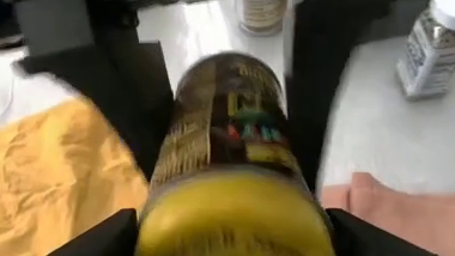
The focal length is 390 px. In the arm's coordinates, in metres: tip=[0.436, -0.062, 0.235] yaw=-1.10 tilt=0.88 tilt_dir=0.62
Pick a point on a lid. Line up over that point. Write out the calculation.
Lid: pixel (231, 247)
Spot straight below the gripper: (234, 228)
Gap right in the image ≈ 0.001 m
Gap up in the image ≈ -0.013 m
Image right, in the arm's axes = (cos(yaw), sin(yaw)) = (cos(-1.10), sin(-1.10)) = (0.454, -0.891)
Image up, in the arm's axes = (-sin(yaw), cos(yaw)) = (0.891, 0.454)
Move = gap right × image right + gap up × image up = 0.001 × (0.454, -0.891) + (-0.013) × (0.891, 0.454) = (-0.011, -0.007) m
Goal = tip + move = (0.436, -0.062) + (-0.011, -0.007) = (0.425, -0.069) m
Length of the move = √((-0.011)² + (-0.007)²) = 0.013 m
Lined up before the move (within 0.02 m)? 0.013 < 0.02, so yes
